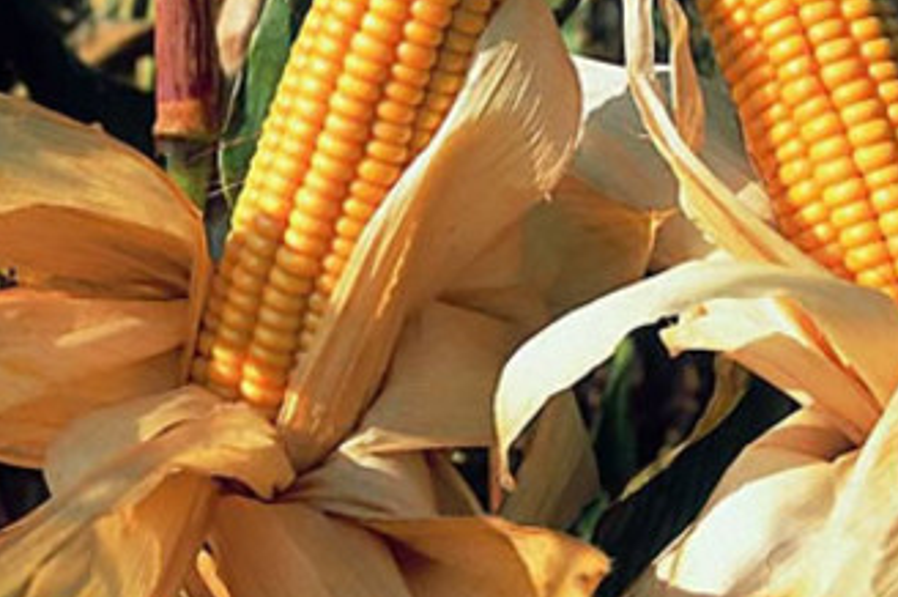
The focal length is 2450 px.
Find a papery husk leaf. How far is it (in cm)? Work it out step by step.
Pixel: (444, 220)
Edge pixels: (297, 461), (554, 28)
Apparent span = sqrt((554 - 297)^2 + (461 - 28)^2) = 504 px
Physical span: about 13.2 cm
Depth = focal length * physical span / apparent span = 2450 * 13.2 / 504 = 64.2 cm
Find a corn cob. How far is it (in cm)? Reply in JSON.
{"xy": [379, 58], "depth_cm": 64.1}
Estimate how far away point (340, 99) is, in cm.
64.2
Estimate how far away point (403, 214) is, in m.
0.634
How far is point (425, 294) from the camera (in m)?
0.657
